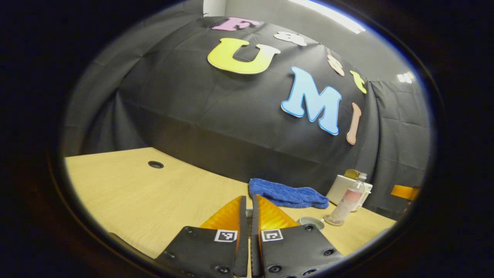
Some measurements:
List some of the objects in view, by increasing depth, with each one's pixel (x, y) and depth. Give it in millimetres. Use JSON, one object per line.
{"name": "blue towel", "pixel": [280, 194], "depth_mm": 389}
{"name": "yellow letter U", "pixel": [221, 57], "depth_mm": 447}
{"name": "white box", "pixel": [341, 183], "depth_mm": 467}
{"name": "blue letter M", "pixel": [304, 85], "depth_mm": 529}

